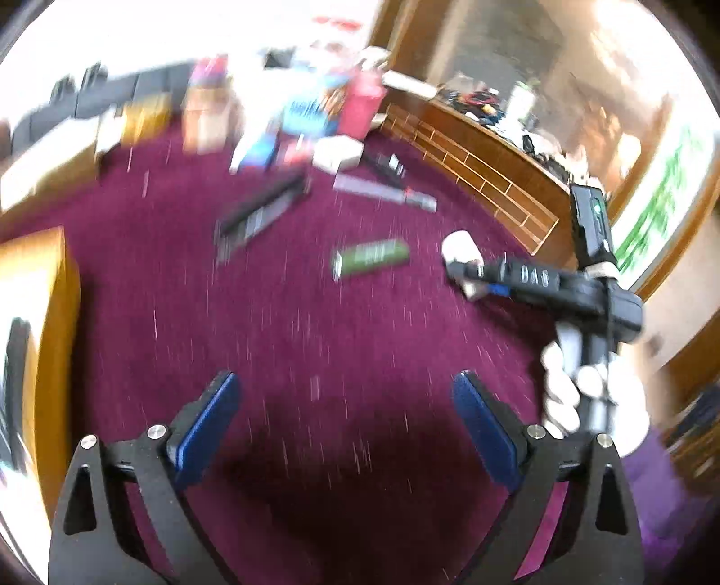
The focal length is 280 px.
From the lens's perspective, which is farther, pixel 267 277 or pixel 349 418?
pixel 267 277

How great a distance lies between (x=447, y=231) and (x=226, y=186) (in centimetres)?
27.4

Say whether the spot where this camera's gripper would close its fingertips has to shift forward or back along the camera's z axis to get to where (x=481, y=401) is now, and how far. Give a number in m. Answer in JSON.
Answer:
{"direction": "back", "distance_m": 0.045}

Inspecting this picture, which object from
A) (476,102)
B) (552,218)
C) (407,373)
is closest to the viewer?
(407,373)

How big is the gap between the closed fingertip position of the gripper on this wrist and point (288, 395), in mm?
49

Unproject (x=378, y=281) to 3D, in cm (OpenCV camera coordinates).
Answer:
(2.8, -1.3, 23.8)

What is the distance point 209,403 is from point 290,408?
75 mm

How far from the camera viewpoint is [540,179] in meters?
0.668

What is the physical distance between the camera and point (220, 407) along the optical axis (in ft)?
0.294

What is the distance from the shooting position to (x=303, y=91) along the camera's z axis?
0.327 m

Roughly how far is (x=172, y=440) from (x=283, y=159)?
0.365m

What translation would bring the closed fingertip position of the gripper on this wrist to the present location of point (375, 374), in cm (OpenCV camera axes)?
(2.0, 1.7, 5.0)

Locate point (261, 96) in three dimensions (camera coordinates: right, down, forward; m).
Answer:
(-0.128, -0.301, 0.326)

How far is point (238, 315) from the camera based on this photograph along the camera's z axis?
182mm

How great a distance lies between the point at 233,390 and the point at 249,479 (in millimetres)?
61

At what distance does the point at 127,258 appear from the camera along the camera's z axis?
0.599ft

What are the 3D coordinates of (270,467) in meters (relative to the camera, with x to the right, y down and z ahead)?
(-0.041, 0.092, 0.125)

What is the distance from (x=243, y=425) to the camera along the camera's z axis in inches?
5.39

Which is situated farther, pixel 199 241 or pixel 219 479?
pixel 199 241

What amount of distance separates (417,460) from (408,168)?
0.414 m

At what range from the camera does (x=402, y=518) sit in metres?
0.120

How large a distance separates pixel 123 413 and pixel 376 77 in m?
0.547

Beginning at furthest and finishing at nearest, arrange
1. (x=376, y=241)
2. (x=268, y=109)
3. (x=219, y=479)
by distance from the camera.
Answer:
(x=268, y=109) > (x=376, y=241) > (x=219, y=479)

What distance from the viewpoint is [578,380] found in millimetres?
145

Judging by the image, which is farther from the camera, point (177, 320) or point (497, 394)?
point (497, 394)

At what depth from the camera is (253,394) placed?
0.150 metres

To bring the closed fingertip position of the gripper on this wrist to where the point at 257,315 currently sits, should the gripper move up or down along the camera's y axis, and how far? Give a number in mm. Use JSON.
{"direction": "up", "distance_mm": 21}
